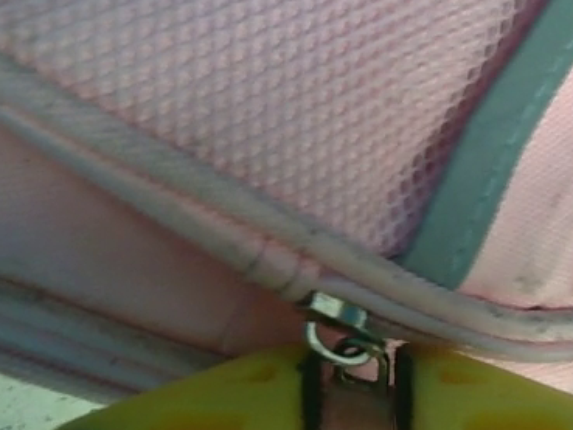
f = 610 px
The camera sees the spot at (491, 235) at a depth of 8.2 cm.
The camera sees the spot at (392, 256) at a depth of 8.3 cm.
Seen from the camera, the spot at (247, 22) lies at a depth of 7.3 cm.
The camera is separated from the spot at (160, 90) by 7.2 cm.
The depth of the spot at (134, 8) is 7.2 cm.
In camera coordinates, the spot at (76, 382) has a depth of 9.5 cm.
